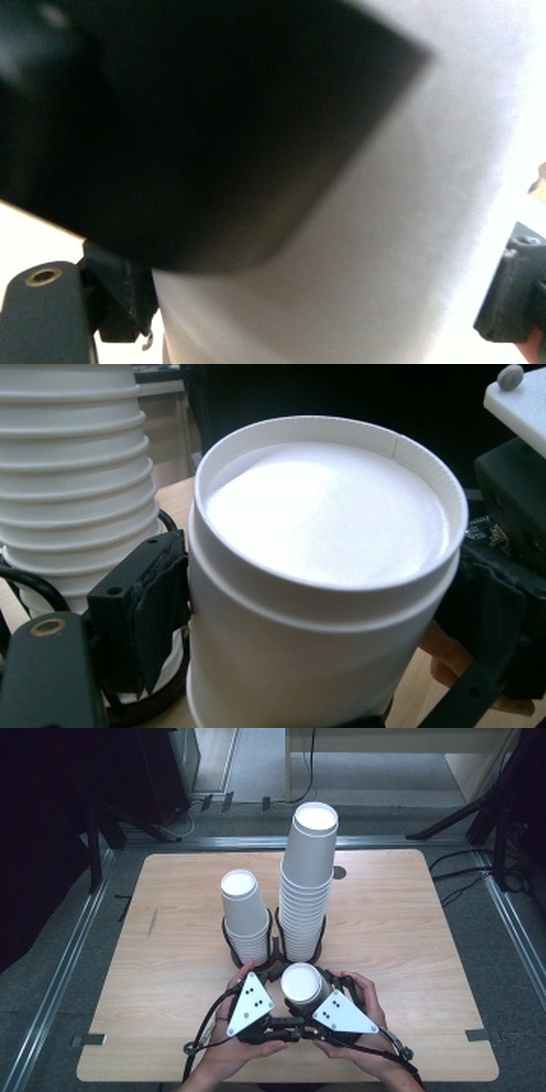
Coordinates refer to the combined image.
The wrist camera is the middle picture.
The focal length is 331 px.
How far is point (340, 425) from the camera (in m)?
0.095
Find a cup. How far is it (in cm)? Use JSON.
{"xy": [316, 592], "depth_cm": 5.8}
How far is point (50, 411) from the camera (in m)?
0.139
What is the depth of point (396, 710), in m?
0.239
